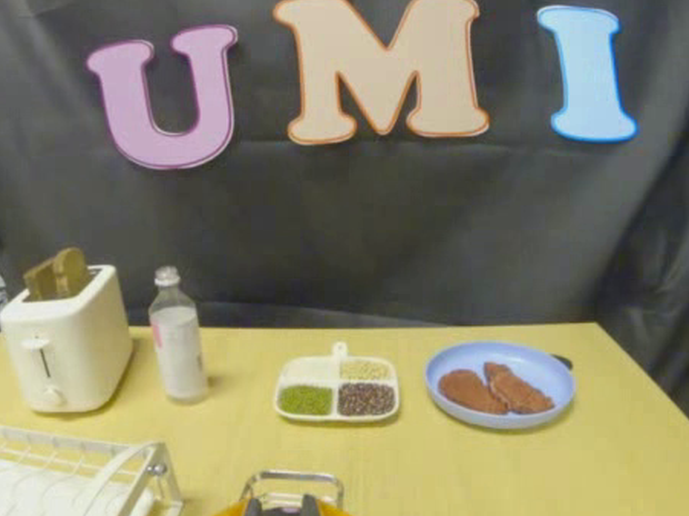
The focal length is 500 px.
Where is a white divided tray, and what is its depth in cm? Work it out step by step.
Pixel: (333, 369)
Edges: (277, 382), (397, 382)
Apparent span = 397 - 277 = 120 px
Physical span ≈ 15.7 cm
Depth = focal length × physical span / apparent span = 500 × 15.7 / 120 = 65.4 cm
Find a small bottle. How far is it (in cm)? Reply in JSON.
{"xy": [176, 319], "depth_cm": 61.0}
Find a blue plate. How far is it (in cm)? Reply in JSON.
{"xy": [544, 372], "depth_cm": 60.9}
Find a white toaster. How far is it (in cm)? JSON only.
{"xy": [68, 339], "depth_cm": 58.1}
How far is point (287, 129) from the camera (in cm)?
81.8
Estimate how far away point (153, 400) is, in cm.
65.7
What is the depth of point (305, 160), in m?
0.83
